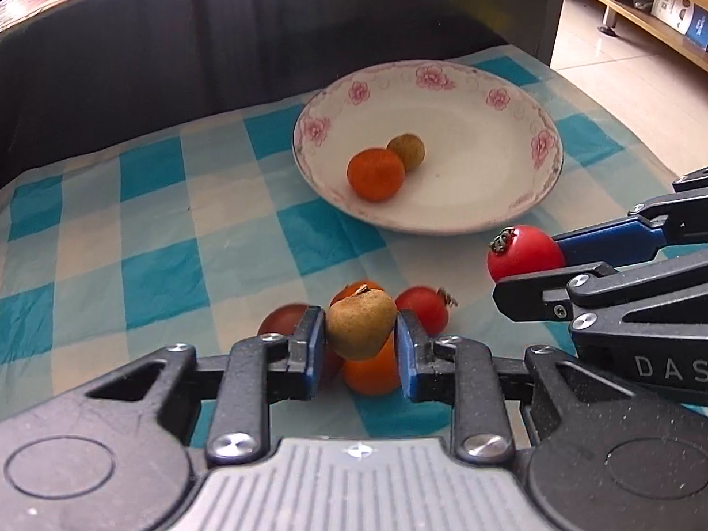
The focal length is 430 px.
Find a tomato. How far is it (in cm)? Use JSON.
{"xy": [529, 250], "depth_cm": 15.8}
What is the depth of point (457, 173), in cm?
29.0
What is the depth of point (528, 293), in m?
0.143
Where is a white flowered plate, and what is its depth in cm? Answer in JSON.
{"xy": [494, 154], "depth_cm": 29.8}
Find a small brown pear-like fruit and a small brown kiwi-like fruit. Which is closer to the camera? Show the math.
Small brown pear-like fruit: pixel (360, 321), depth ≈ 14.0 cm
Small brown kiwi-like fruit: pixel (407, 147), depth ≈ 27.6 cm
Compare the depths: 14.0 < 27.6
Answer: small brown pear-like fruit
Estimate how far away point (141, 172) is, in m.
0.310
